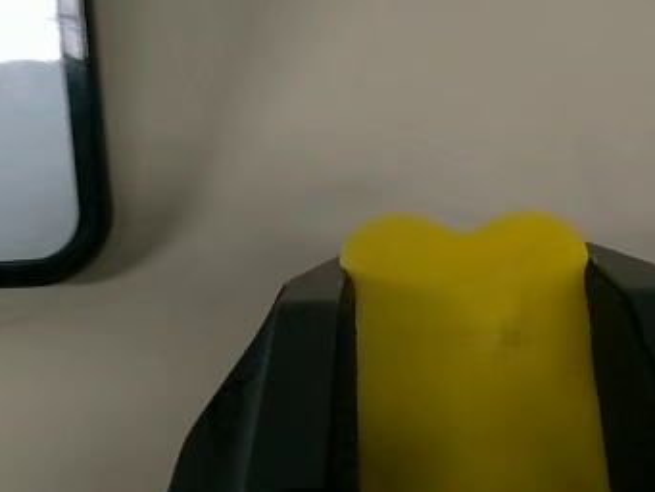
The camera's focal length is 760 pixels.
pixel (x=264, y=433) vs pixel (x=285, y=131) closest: pixel (x=264, y=433)
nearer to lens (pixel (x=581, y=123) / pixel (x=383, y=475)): pixel (x=383, y=475)
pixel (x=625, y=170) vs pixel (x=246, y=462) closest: pixel (x=246, y=462)
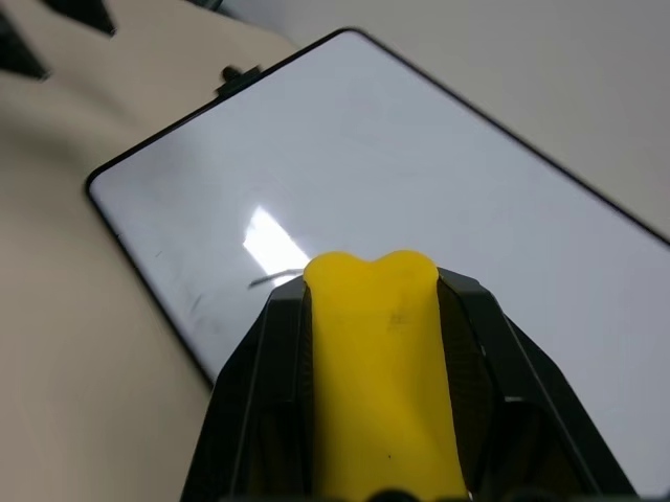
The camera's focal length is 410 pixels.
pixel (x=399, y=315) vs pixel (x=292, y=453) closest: pixel (x=292, y=453)
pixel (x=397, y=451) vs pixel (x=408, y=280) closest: pixel (x=397, y=451)
